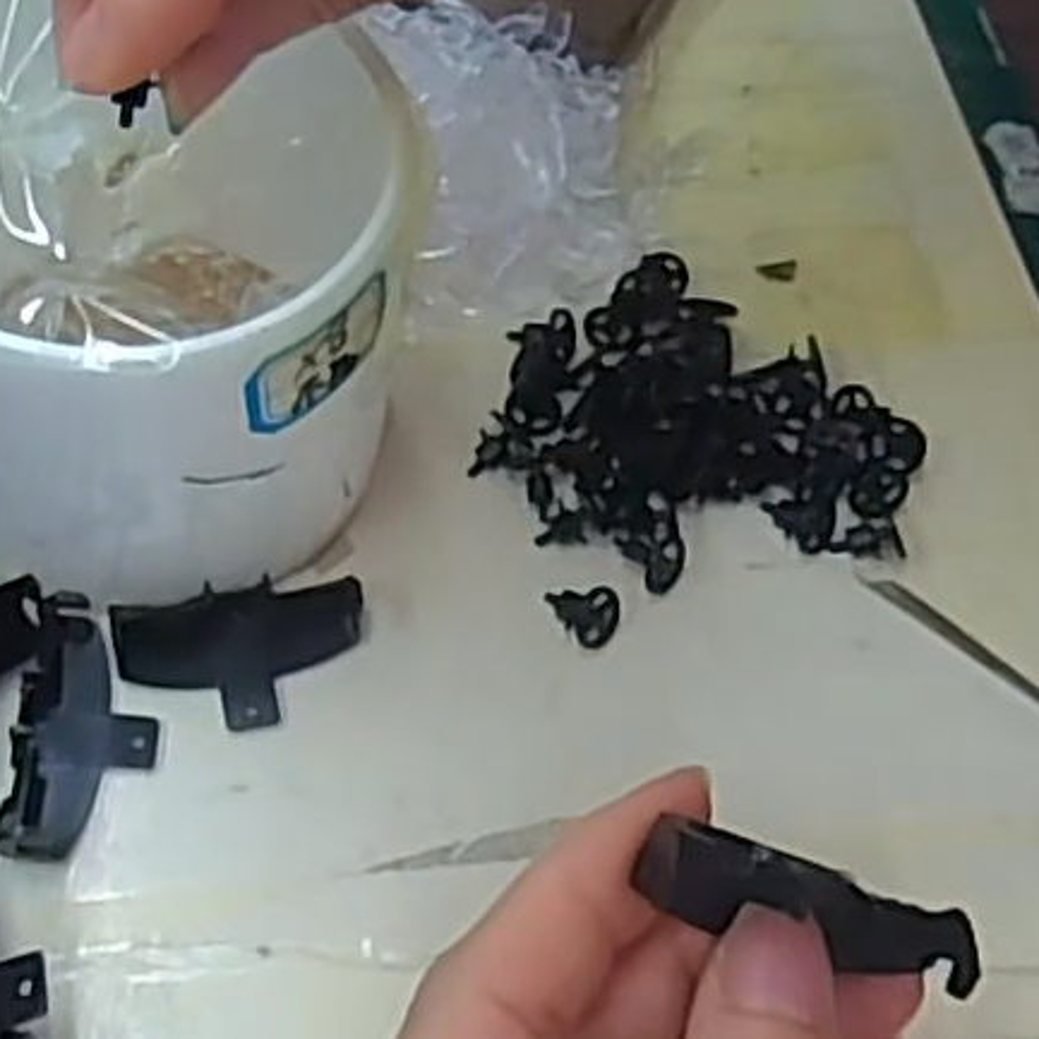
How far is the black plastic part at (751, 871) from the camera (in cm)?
18.2
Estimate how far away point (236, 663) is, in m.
0.24
